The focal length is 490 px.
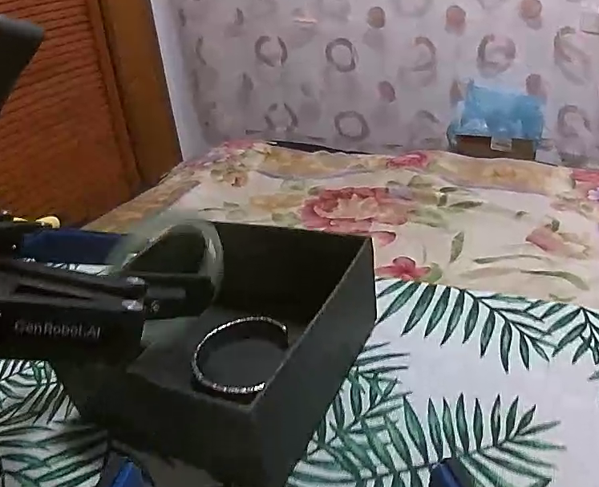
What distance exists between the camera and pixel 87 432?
0.234 meters

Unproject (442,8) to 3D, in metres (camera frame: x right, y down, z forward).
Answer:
(0.556, -0.956, 1.756)

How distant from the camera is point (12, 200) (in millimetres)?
1030

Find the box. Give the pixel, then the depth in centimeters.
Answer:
[313,379], 20.6 centimeters

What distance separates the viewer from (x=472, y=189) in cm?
116.2

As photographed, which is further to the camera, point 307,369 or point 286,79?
point 286,79

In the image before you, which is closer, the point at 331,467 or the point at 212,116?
the point at 331,467

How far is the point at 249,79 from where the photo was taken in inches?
86.23

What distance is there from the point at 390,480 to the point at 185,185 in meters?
1.203

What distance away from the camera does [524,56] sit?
171.5cm

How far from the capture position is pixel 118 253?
0.848ft

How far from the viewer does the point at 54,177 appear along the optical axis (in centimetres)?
115.2

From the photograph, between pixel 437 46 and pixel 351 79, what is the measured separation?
0.391m

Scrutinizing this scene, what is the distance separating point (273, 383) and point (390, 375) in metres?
0.092

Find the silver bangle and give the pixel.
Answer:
[200, 363]

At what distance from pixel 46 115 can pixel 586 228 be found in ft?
4.228

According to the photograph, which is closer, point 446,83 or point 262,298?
point 262,298

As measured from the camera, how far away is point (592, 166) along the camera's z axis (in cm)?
174.1

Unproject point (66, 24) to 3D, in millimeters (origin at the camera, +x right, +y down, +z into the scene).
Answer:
(-599, -613, 1124)

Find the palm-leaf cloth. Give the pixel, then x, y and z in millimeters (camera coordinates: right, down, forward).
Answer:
(569, 444), at (124, 84, 186)
